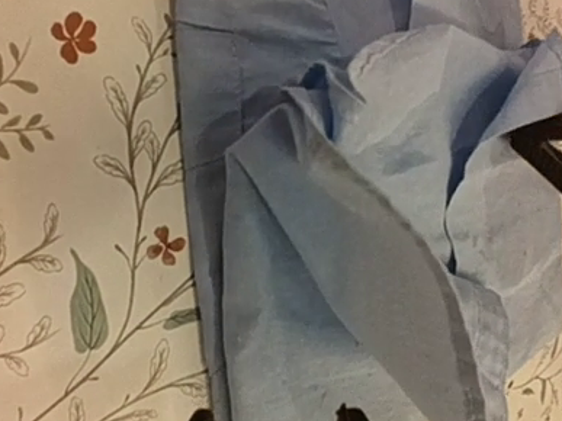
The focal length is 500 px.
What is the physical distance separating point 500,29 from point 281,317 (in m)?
0.238

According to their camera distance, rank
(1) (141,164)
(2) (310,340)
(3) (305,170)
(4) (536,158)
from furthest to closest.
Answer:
(4) (536,158) > (2) (310,340) > (1) (141,164) > (3) (305,170)

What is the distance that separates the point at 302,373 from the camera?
0.623ft

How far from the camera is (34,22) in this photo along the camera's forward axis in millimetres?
139

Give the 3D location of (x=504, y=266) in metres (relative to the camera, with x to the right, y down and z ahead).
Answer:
(0.133, 0.035, 0.274)

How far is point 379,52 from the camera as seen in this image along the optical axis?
15.1 cm

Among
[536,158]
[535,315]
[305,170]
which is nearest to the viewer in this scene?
[305,170]

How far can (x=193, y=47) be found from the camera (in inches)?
6.54

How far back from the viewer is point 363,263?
0.136 m

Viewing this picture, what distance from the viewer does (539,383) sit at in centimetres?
37.9

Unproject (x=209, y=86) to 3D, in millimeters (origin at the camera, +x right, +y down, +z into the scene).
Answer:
(-25, -43, 169)

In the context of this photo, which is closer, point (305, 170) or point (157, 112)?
point (305, 170)

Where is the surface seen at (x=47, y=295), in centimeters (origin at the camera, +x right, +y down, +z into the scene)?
(-7.6, 2.8, 14.7)

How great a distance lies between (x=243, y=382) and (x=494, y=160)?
174 millimetres

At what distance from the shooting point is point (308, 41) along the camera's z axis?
192 mm

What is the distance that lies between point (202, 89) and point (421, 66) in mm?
78

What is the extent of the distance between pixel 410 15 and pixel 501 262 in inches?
5.99

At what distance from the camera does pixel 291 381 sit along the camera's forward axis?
0.187 meters

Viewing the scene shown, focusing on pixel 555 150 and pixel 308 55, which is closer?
pixel 308 55

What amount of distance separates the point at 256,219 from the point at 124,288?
51mm

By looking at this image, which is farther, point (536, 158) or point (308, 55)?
point (536, 158)

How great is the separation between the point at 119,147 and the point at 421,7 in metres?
0.153

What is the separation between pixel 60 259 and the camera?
15.0 centimetres
